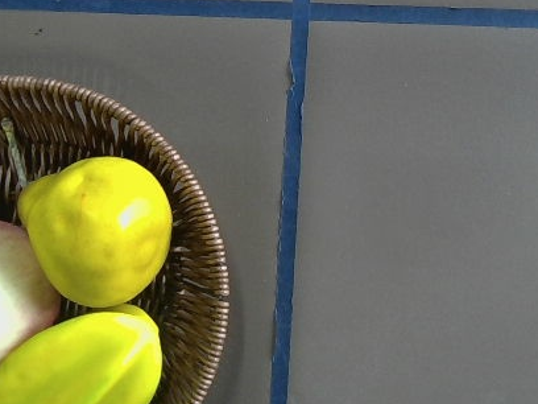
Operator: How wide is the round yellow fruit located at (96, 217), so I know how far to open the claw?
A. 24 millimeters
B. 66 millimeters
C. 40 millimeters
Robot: B
